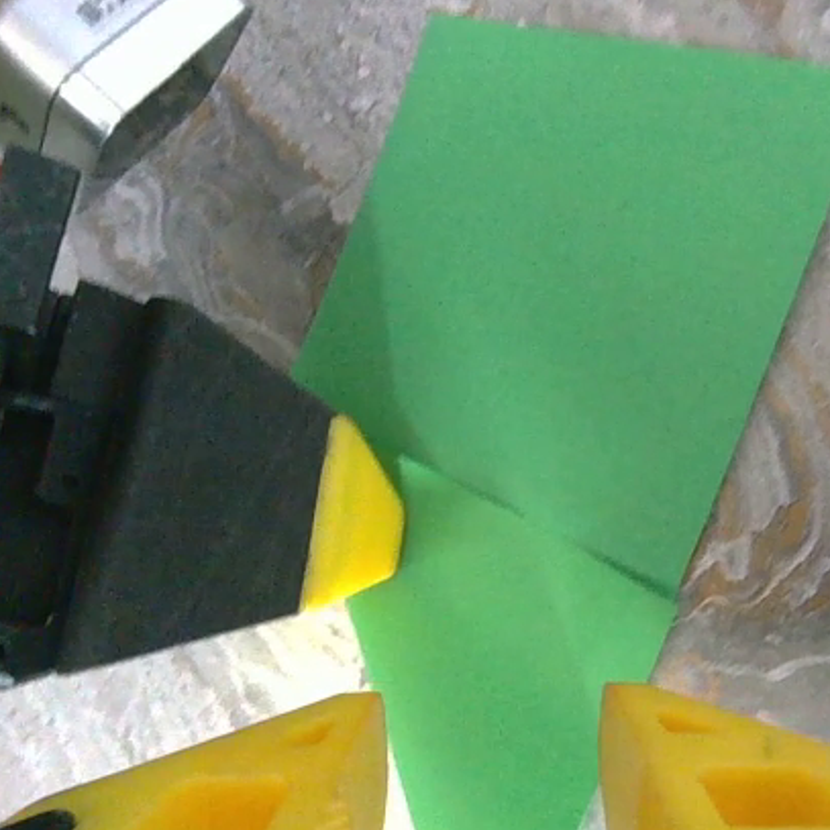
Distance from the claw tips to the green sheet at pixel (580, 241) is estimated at 10 cm.
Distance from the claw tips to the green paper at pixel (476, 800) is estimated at 8 cm.
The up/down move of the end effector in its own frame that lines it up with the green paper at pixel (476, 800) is 7 cm down.
